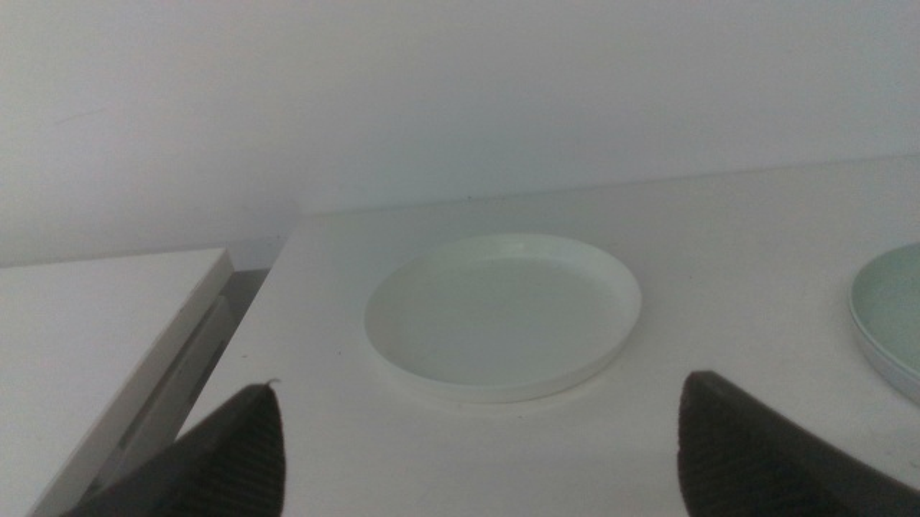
(1) So is the pale mint green bowl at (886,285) left of the fingers, or right of them?
Solution: right
